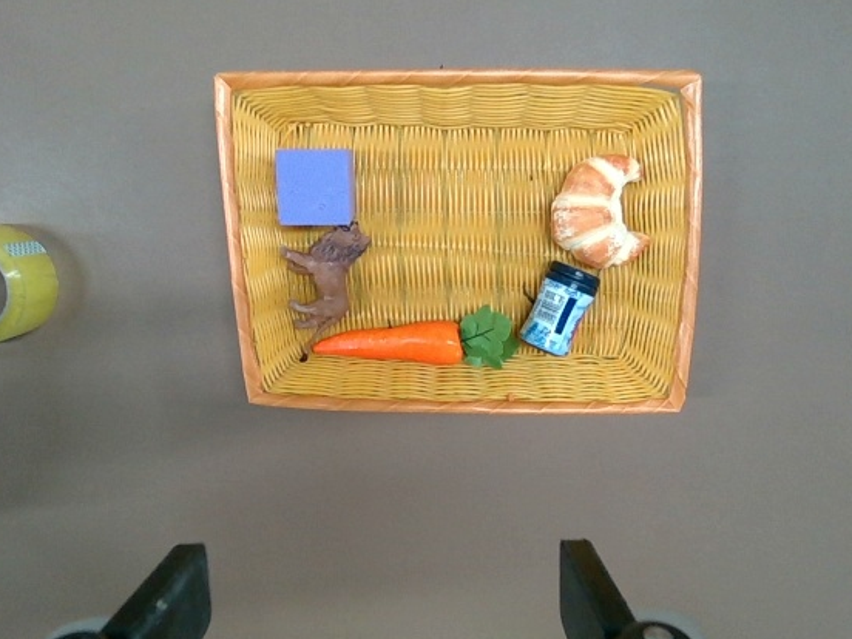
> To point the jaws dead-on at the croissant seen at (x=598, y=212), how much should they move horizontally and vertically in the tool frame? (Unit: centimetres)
15.9 cm to the right, 12.1 cm up
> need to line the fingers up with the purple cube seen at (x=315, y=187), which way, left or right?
left
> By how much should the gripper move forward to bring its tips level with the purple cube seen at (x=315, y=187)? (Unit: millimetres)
approx. 343 mm
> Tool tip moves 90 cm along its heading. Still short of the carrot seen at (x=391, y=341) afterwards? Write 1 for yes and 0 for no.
0
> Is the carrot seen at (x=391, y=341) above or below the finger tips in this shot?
above
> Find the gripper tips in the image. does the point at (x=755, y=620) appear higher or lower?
lower
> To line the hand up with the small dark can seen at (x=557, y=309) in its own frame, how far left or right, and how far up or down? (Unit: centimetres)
13.0 cm to the right, 3.8 cm up
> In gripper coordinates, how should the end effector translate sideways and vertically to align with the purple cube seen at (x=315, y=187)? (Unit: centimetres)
7.6 cm to the left, 14.0 cm up
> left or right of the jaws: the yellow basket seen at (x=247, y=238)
left
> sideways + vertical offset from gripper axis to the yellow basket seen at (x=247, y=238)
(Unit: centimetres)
13.8 cm to the left, 9.9 cm up
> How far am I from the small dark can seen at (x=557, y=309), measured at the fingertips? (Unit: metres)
approx. 0.392 m
